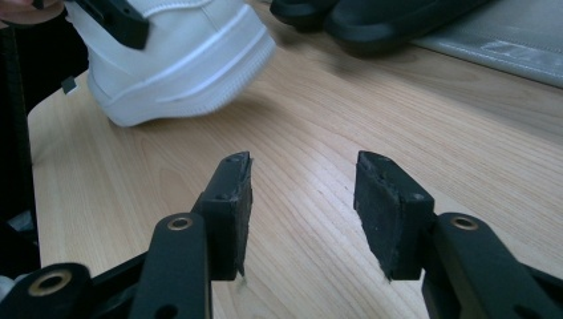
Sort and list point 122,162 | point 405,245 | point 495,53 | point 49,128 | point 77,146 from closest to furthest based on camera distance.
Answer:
1. point 405,245
2. point 495,53
3. point 122,162
4. point 77,146
5. point 49,128

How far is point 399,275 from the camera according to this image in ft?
0.258

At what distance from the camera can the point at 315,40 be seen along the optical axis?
1.000 feet

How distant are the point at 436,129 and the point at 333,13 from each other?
5.27 inches

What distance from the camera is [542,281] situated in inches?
2.38

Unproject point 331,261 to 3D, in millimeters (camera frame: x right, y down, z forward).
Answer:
(30, 60, 170)

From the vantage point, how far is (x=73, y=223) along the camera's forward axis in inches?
10.28

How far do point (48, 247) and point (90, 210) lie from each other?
1.79 inches

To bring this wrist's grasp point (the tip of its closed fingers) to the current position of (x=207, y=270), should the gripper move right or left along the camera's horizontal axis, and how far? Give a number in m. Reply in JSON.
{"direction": "left", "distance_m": 0.024}

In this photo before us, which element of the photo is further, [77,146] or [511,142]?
[77,146]

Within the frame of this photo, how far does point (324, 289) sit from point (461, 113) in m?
0.150

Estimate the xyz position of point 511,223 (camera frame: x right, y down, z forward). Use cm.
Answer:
(12.2, 3.4, 15.1)

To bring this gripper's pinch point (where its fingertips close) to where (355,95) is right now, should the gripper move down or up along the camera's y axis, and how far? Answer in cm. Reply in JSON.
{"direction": "up", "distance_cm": 6.0}

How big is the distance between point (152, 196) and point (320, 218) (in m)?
0.150

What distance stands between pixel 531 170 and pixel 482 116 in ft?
0.153

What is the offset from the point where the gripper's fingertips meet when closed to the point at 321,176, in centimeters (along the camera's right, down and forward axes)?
(2.0, 0.5, 9.4)

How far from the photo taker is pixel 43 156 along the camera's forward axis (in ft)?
1.149

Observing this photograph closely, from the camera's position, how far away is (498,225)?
0.153 metres

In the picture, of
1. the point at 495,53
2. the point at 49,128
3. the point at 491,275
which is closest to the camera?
the point at 491,275

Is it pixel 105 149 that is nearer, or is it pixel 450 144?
pixel 450 144

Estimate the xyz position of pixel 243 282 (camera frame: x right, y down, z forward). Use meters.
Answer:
(-0.023, 0.077, 0.179)

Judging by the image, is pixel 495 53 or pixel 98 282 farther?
pixel 495 53

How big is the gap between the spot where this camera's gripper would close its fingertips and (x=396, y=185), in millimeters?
41

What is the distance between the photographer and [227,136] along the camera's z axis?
26.2 centimetres

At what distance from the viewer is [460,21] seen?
0.802ft

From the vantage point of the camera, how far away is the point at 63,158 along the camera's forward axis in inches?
13.05

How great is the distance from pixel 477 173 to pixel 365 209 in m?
0.118
